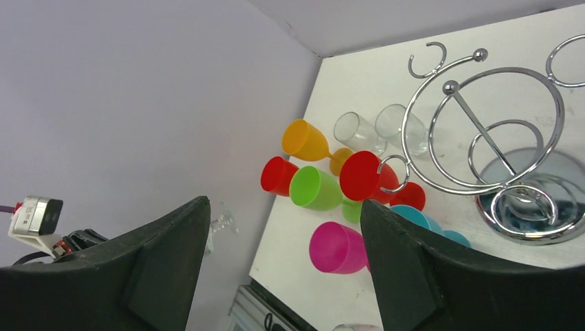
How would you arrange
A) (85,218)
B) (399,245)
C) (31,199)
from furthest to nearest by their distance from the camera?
(85,218) > (31,199) > (399,245)

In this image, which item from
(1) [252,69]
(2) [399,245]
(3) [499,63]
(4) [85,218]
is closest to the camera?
(2) [399,245]

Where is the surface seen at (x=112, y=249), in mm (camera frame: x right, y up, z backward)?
(-49, -23, -81)

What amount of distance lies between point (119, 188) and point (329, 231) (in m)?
0.47

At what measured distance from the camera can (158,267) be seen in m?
0.09

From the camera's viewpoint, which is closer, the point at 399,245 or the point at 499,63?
the point at 399,245

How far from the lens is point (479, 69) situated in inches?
22.41

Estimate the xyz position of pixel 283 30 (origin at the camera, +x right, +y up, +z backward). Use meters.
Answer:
(-0.019, 0.390, -0.865)

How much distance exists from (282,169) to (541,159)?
1.478 ft

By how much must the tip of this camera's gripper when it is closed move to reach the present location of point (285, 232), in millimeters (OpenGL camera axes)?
(-11, -167, -671)

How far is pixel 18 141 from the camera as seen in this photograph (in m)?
0.54

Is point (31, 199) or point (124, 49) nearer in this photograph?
point (31, 199)

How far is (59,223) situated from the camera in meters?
0.59

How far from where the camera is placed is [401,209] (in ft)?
1.37

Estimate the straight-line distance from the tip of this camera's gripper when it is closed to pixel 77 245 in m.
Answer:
0.31

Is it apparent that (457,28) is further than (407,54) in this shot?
No

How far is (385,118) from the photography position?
0.56m

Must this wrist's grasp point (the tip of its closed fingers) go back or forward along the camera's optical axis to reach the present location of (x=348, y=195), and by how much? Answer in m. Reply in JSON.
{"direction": "forward", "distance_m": 0.344}

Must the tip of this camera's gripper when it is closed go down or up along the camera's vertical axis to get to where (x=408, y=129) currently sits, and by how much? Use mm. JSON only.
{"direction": "up", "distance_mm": 81}

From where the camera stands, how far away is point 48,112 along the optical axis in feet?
1.84

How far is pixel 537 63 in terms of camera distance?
50.1 centimetres

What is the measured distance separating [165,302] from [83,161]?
25.19 inches

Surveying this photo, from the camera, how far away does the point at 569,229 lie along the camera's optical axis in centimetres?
39.6

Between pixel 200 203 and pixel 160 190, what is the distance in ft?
2.08

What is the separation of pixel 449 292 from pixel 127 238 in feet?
0.29

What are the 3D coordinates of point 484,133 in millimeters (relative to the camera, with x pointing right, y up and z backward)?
(215, 35, -329)

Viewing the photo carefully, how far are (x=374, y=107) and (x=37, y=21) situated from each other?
2.314 ft
